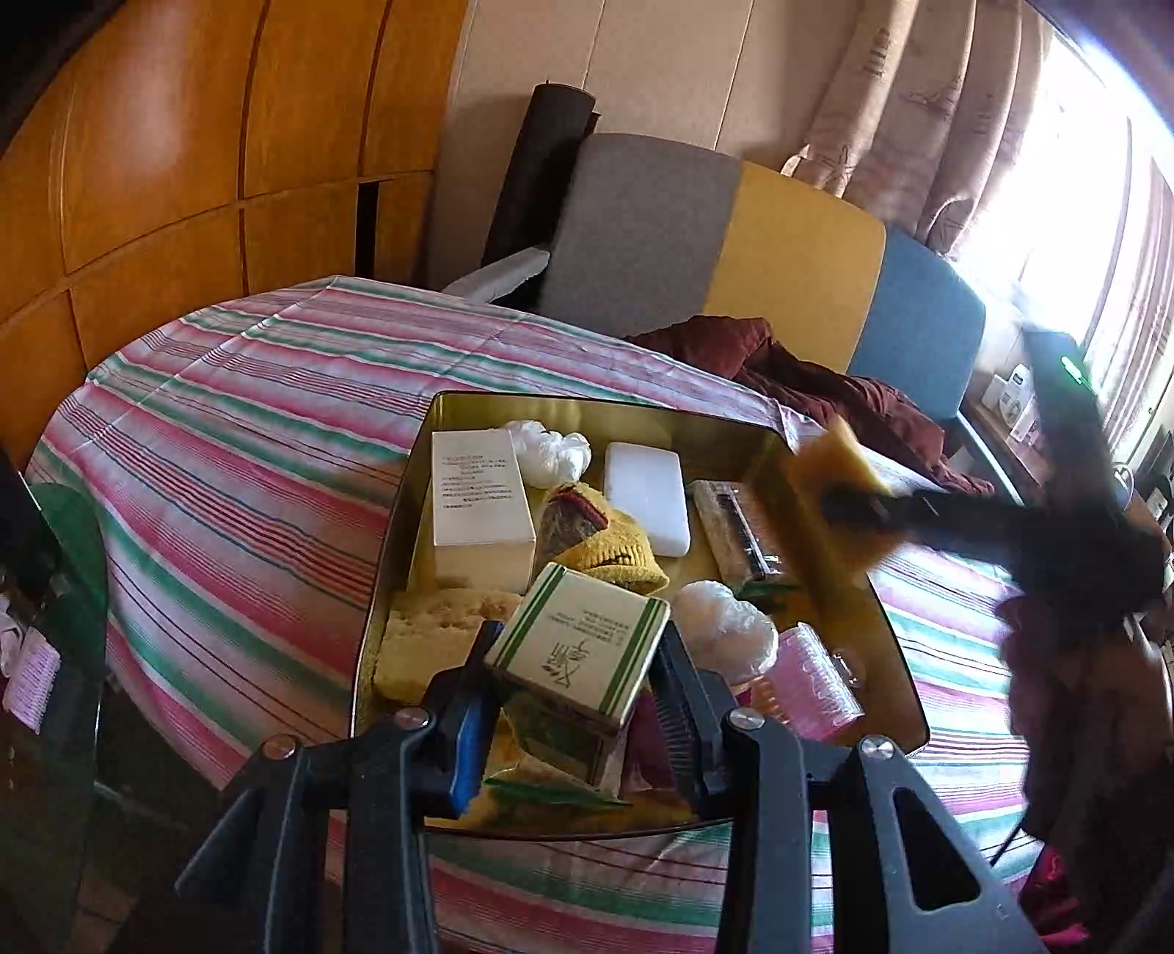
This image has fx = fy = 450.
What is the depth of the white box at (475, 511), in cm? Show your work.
Real size ≈ 4.9 cm
Edge pixels: (433, 512), (529, 511)
Size in the image = sqrt((529 - 433)^2 + (512 - 511)^2) = 96 px
Distance = focal length * real size / size in the image = 450 * 4.9 / 96 = 23.0 cm
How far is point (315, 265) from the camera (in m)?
0.801
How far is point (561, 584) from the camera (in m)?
0.106
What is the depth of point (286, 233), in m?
0.663
